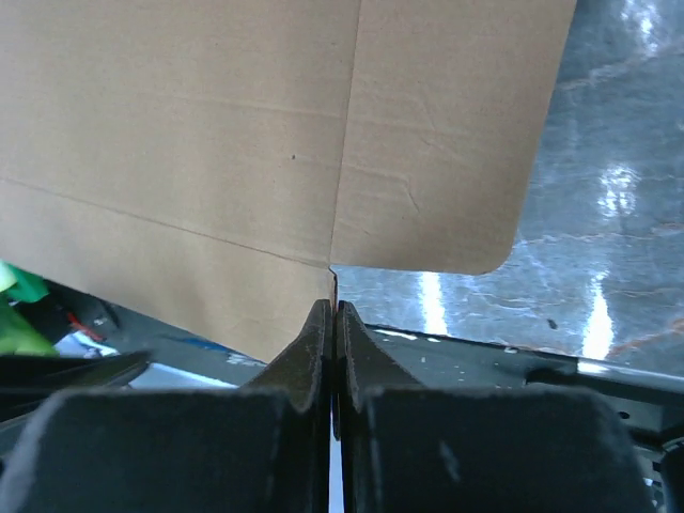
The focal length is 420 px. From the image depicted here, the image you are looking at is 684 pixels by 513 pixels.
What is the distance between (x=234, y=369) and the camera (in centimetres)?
40.2

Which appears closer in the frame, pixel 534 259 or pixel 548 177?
pixel 548 177

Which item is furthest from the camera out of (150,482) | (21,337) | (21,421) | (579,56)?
(21,337)

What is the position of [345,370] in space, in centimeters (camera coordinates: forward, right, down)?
(8.6, 0.1, 2.3)

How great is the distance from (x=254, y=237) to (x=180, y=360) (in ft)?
1.100

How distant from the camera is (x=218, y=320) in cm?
19.0

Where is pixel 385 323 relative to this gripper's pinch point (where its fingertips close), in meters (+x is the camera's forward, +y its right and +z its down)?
(0.128, 0.032, 0.026)

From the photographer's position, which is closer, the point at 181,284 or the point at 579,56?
the point at 579,56

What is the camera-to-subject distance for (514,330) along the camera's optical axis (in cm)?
23.5

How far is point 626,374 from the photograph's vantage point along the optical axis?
8.67 inches

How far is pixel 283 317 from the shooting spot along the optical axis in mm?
172

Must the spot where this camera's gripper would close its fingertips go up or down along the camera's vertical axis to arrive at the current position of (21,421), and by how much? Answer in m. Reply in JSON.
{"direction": "down", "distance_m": 0.051}

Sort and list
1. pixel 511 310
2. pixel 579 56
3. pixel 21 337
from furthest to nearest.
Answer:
pixel 21 337, pixel 511 310, pixel 579 56

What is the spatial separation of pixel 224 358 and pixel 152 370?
0.145 meters

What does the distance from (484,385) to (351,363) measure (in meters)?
0.213

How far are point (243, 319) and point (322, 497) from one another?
4.60 inches

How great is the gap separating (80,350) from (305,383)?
0.580 metres

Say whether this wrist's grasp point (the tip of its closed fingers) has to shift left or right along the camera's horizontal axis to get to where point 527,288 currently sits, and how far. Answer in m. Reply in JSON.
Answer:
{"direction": "right", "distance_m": 0.099}

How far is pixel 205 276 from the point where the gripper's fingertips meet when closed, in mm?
70

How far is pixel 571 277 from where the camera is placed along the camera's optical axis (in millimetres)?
200

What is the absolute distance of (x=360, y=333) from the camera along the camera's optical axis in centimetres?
10.9

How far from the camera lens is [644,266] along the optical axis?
0.597ft

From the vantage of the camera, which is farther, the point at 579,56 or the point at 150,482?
the point at 579,56

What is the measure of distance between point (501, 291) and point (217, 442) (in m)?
0.214

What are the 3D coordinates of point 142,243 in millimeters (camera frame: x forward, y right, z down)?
(196, -93, -7)

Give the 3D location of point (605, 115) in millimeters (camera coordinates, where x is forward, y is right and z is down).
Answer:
(155, 99, -53)

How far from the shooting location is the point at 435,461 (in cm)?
3.0
